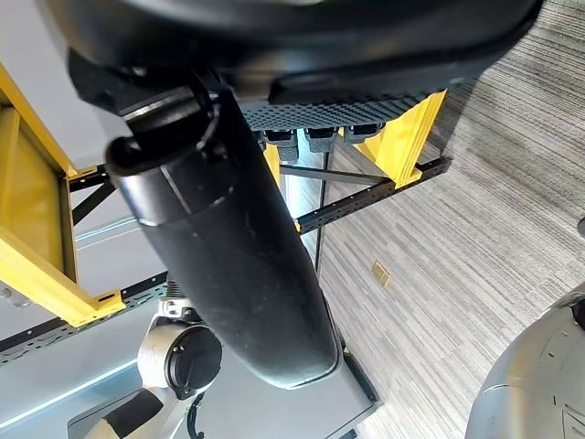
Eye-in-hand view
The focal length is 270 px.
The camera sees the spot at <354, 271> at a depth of 60 inches.
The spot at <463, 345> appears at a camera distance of 40 inches.
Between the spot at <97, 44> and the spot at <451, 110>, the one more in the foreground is the spot at <97, 44>.
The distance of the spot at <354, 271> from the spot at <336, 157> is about 25 inches.
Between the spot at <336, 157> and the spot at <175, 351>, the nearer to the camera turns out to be the spot at <175, 351>.
